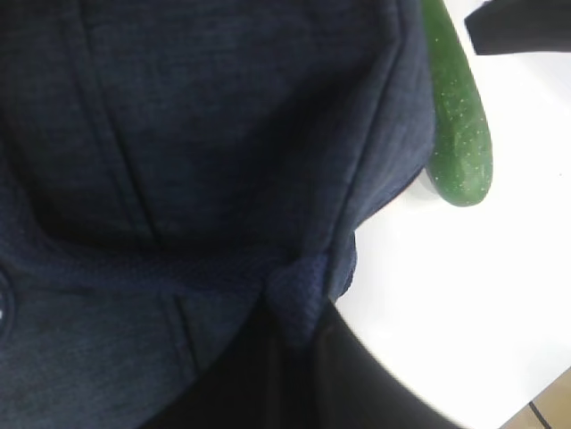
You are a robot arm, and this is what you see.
<question>what is distance of the surface at column 568, row 199 to the camera
Tell me briefly.</question>
<answer>I'd say 14.3 in.</answer>
<question>What distance separates the surface at column 537, row 102 from the camera? Tell me briefly.</question>
<answer>About 13.7 in.</answer>
<question>How far is the surface at column 542, row 104 from where the picture was taken? Tell me briefly.</question>
<answer>It's 13.7 in away.</answer>
